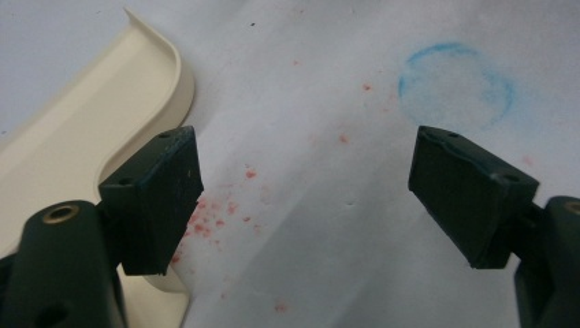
the depth at the circle at (454, 85)? (Unit: inches) Number only. 5.2
Any idea how far the dustpan at (88, 137) is from the circle at (454, 85)? (Unit: inches) Number only. 7.9
Work out how far the dustpan at (88, 137) is from the camera's viewpoint. (Unit: inches) Number only. 6.9
Who's closer to the camera, the point at (342, 28) or the point at (426, 306)? point at (426, 306)
Estimate how far from the lens the point at (494, 81) is. (Unit: inches) Number only. 5.0
What margin of depth does the point at (441, 60) have over the point at (330, 271)? (Unit: inches) Number only. 0.9
The point at (519, 127) is how far from the point at (426, 306)? (Unit: inches) Number only. 3.1
